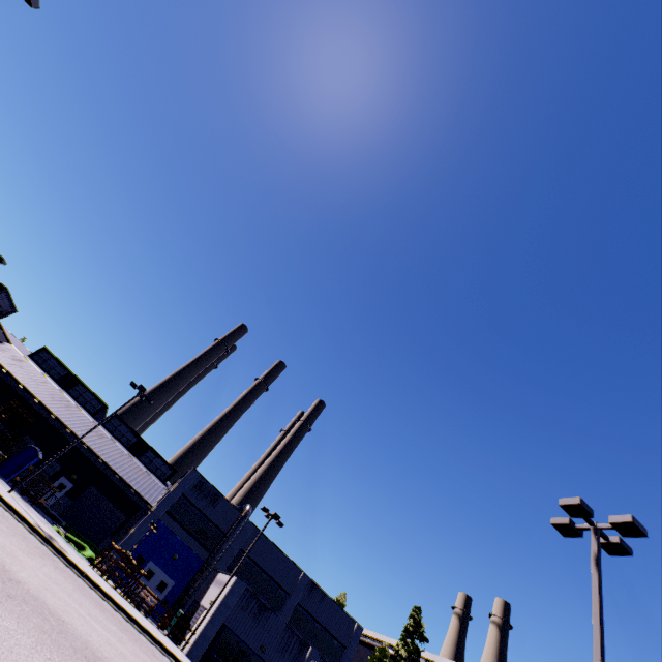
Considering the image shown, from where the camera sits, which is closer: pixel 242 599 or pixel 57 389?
pixel 242 599

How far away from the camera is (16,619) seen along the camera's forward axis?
7.54 meters

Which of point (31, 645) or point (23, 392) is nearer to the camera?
point (31, 645)

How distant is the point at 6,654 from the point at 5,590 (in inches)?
141

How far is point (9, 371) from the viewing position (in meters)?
31.7

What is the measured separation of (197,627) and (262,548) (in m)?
11.5

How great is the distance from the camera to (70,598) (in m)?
12.9

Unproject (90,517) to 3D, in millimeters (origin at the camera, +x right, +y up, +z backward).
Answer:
(-24976, -19390, -34375)

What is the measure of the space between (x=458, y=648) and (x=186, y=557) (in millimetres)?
50440

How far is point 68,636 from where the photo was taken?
921 cm

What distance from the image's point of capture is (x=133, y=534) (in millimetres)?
29547

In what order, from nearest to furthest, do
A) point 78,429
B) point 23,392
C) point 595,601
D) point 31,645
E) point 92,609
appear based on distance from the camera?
point 31,645 → point 595,601 → point 92,609 → point 78,429 → point 23,392

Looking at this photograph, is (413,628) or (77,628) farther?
(413,628)

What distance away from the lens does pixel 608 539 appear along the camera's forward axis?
10500 mm

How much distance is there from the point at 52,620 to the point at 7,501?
13419 mm

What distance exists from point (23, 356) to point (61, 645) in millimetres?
40627

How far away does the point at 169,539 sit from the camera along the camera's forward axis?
30766 mm

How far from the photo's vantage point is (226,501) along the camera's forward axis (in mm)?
34500

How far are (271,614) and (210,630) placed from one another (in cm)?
457

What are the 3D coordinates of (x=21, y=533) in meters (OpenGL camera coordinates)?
(-14.91, -9.73, -15.93)

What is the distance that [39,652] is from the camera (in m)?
7.08

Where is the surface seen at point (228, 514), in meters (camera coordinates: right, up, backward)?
(-10.58, -18.88, -34.03)

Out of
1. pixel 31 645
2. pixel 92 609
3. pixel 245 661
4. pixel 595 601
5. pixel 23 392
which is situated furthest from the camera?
pixel 23 392
